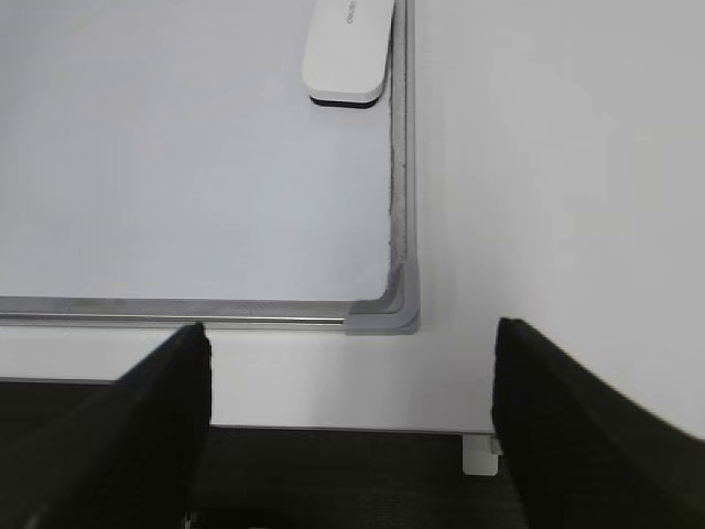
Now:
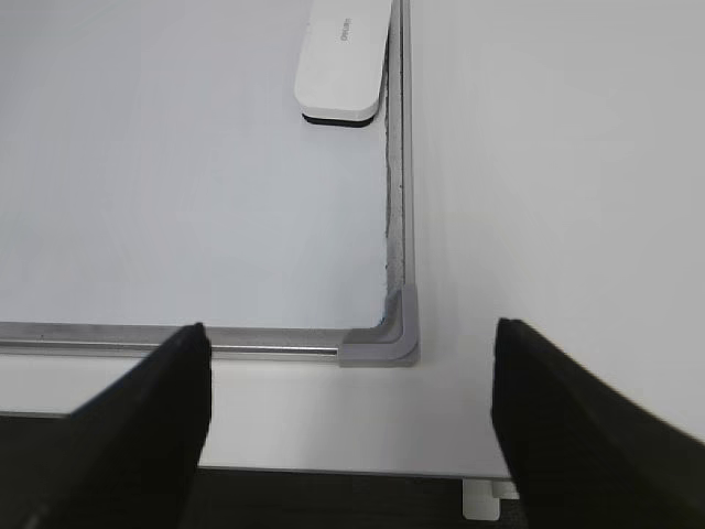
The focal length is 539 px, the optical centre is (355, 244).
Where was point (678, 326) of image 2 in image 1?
[664, 297]
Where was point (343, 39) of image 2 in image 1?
[348, 21]
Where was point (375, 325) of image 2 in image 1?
[378, 297]
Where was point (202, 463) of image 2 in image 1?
[217, 423]
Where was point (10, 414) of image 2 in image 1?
[43, 379]
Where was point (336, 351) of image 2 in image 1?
[342, 320]
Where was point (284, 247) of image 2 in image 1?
[293, 224]
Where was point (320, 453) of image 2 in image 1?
[328, 413]
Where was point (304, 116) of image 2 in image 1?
[312, 98]
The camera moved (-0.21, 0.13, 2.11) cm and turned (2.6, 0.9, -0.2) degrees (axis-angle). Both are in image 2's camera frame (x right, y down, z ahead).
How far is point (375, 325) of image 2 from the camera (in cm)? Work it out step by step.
In image 1: (378, 297)
Lens distortion: small
Without the rotation = (378, 297) rotated by (-2.6, -0.9, 0.2) degrees = (369, 322)
Shift in x = 369 - 375 = -6 px, too small to triangulate
Estimated depth ~ 32.6 cm
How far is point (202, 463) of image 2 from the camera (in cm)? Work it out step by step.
In image 1: (217, 423)
Lens distortion: small
Without the rotation = (217, 423) rotated by (-2.6, -0.9, 0.2) degrees = (205, 451)
Shift in y = 451 - 463 = -12 px
Pixels from centre = 451 - 244 = 207 px
Depth = (focal length * move down - pixels from centre * move ahead) / shift = (539 * 0.13 - 207 * 2.11) / (-12) = (70.07 - 436.77) / (-12) = -366.7 / (-12) = 30.6 cm
